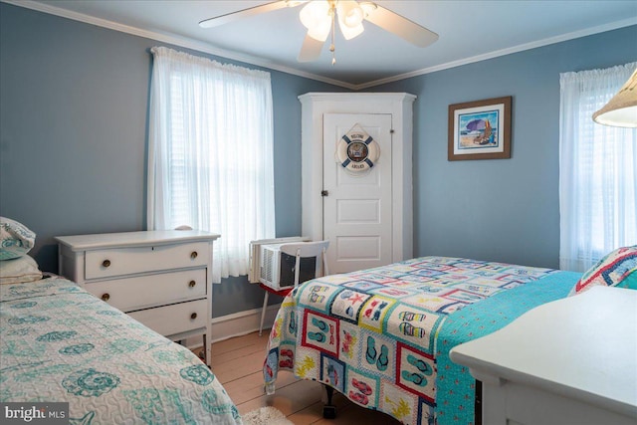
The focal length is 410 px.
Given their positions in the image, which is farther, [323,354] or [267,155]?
[267,155]

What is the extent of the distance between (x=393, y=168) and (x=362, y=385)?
2.57 meters

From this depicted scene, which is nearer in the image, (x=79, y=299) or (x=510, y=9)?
(x=79, y=299)

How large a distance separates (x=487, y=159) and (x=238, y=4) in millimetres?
2440

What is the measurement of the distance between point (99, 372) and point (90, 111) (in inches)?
94.7

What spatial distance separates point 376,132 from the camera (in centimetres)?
406

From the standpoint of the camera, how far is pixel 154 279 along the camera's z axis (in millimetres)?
2576

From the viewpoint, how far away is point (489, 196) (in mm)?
3682

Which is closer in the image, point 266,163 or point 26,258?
point 26,258

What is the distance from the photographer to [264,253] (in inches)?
139

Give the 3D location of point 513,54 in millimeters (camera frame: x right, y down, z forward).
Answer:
(1647, -1339, 3486)

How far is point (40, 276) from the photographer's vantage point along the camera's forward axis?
2174mm

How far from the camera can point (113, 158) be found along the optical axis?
2.97 meters

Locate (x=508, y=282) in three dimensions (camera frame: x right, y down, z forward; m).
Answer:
(1.04, 0.38, 2.25)

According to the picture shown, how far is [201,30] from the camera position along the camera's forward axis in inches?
120

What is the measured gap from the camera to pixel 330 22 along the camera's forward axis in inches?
72.1

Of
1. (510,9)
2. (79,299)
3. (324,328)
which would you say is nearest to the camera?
(79,299)

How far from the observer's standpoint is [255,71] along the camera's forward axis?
3.67 metres

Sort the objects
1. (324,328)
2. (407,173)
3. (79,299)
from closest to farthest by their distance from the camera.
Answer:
(79,299) → (324,328) → (407,173)

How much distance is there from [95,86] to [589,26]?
11.7ft

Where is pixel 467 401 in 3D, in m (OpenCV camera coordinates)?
(0.53, 0.68, 1.47)

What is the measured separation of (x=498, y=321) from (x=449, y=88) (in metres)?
2.88

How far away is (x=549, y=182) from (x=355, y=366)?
7.83ft
